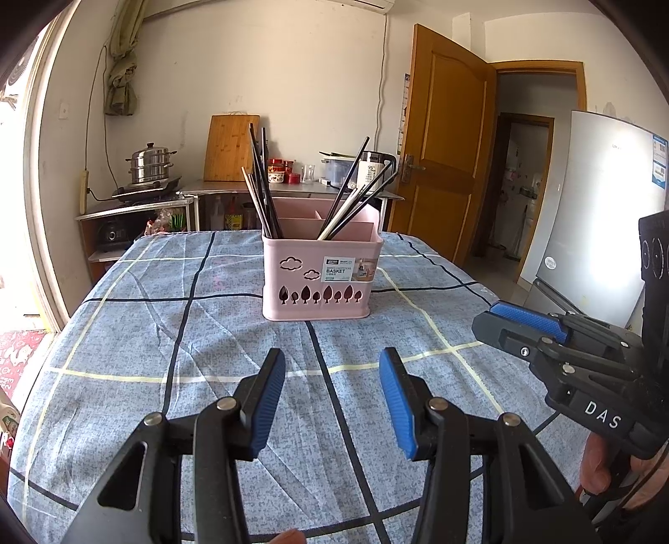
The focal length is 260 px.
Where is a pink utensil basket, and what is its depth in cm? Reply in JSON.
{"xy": [312, 278], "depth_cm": 31.4}
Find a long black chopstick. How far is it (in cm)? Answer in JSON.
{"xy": [356, 210], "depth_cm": 27.0}
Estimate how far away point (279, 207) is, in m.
0.345
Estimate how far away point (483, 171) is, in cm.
154.8
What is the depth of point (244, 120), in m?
1.273
